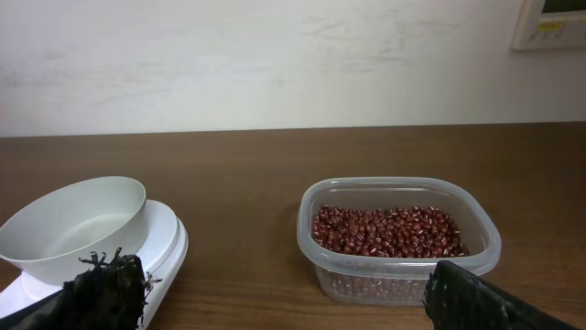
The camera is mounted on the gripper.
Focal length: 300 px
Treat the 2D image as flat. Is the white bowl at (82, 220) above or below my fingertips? above
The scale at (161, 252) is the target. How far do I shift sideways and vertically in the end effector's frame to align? left: 13 centimeters, down: 13 centimeters
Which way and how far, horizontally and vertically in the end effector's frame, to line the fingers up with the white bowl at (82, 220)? left: 23 centimeters, down: 12 centimeters
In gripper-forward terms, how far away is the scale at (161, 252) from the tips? 16 centimeters
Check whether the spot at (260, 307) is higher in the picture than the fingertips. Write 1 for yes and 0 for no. 0
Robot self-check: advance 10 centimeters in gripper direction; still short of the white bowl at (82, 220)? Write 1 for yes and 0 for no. 1
